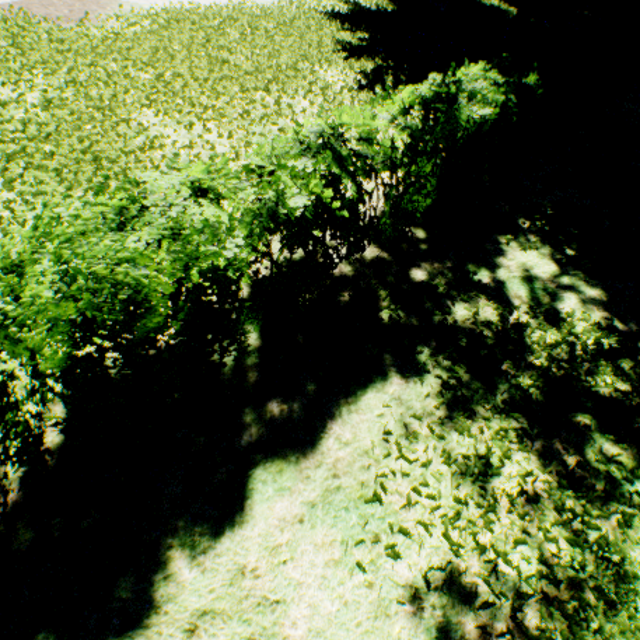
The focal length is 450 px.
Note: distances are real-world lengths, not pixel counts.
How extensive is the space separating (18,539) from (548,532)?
3.96m

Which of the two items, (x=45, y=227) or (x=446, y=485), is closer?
(x=45, y=227)

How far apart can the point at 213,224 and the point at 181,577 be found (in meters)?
2.63

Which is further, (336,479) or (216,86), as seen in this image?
(216,86)

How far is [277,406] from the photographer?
4.43 metres

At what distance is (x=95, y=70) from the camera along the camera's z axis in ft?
31.4

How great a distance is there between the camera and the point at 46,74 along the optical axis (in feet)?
29.6

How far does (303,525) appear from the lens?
3690 mm

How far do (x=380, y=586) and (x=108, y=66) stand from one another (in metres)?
11.1

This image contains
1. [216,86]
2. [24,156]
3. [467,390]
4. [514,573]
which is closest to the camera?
[514,573]

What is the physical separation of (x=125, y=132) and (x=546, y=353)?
7.56 m

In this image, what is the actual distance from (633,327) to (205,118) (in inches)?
316

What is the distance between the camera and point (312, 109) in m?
9.55

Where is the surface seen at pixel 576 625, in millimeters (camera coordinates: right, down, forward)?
(1725, 2023, 3140)

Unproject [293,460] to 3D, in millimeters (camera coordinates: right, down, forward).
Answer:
(-219, 1196, 4072)

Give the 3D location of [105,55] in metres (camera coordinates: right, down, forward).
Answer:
(-4.96, -6.18, 10.10)

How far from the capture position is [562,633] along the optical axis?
10.2ft

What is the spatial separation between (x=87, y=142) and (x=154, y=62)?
4184 millimetres

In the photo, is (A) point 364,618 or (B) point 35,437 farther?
(B) point 35,437

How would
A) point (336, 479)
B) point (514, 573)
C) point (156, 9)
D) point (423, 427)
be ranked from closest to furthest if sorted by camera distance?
point (514, 573) < point (336, 479) < point (423, 427) < point (156, 9)

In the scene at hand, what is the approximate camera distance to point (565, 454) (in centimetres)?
419

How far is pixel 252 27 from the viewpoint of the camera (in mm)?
13212

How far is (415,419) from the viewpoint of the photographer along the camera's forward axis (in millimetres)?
4448
